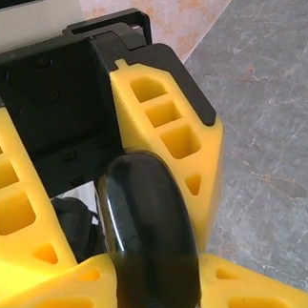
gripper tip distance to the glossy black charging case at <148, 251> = 0.017 m.
